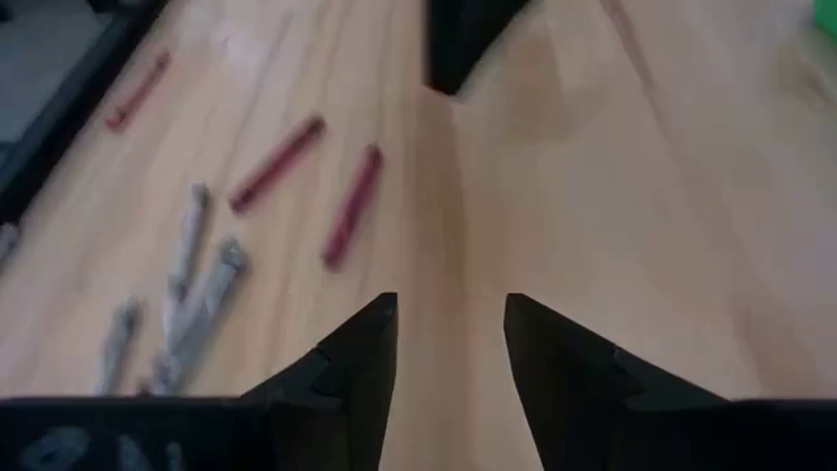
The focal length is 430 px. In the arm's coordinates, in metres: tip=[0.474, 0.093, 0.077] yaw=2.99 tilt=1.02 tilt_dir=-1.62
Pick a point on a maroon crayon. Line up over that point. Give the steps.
Maroon crayon: at (306, 135)
Where the gripper would land: (478, 402)
Gap right in the picture: about -0.093 m
Gap up in the picture: about 0.162 m
Picture right, in the arm's axes = (cos(yaw), sin(yaw)) = (cos(2.99), sin(2.99)) = (-0.989, 0.151)
Picture up, in the arm's axes = (-sin(yaw), cos(yaw)) = (-0.151, -0.989)
Move = gap right * picture right + gap up * picture up = -0.093 * (-0.989, 0.151) + 0.162 * (-0.151, -0.989) = (0.068, -0.174) m
New position = tip + move = (0.474, 0.093) + (0.068, -0.174) = (0.542, -0.081) m
Length of the move = sqrt(0.068^2 + (-0.174)^2) = 0.187 m
Lined up before the move (within 0.02 m)? 0.187 >= 0.02, so no
